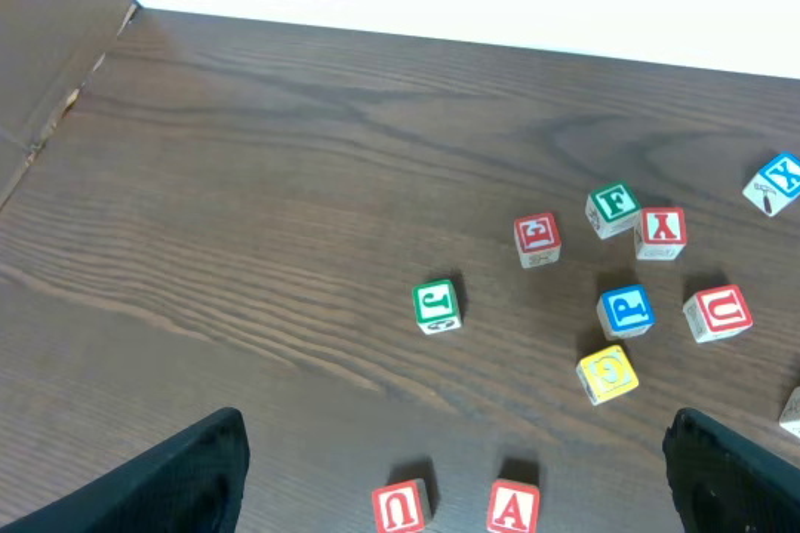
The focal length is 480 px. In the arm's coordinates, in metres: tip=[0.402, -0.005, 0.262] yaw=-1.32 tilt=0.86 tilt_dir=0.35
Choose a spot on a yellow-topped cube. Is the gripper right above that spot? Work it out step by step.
Yellow-topped cube: pixel (605, 370)
Where the gripper would land: (492, 459)
Offset right in the image ≈ 0.078 m
Offset up in the image ≈ 0.056 m
Image right, in the arm's axes = (cos(yaw), sin(yaw)) = (cos(-1.32), sin(-1.32)) = (0.248, -0.969)
Image up, in the arm's axes = (-sin(yaw), cos(yaw)) = (0.969, 0.248)
Move = offset right × image right + offset up × image up = 0.078 × (0.248, -0.969) + 0.056 × (0.969, 0.248) = (0.074, -0.062) m
Goal = tip + move = (0.402, -0.005) + (0.074, -0.062) = (0.476, -0.067) m
Length of the move = √(0.074² + (-0.062)²) = 0.097 m
Lined up (within 0.02 m)? 0.097 ≥ 0.02, so no
